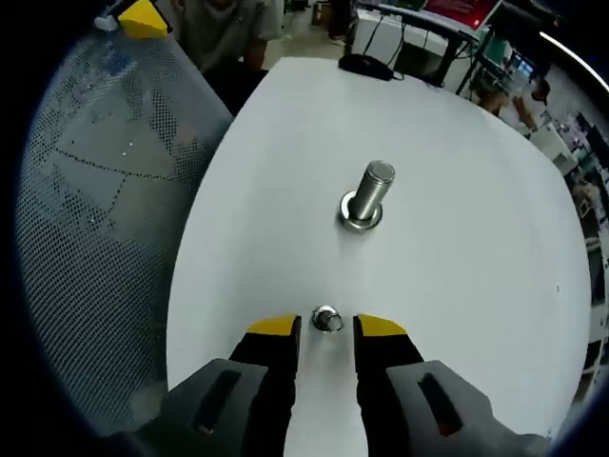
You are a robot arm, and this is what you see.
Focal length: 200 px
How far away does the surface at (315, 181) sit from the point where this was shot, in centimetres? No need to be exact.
20 centimetres.
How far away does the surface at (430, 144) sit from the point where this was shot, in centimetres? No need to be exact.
25 centimetres.
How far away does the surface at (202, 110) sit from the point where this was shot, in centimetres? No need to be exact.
19 centimetres.
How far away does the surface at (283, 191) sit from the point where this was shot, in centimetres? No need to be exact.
19 centimetres.
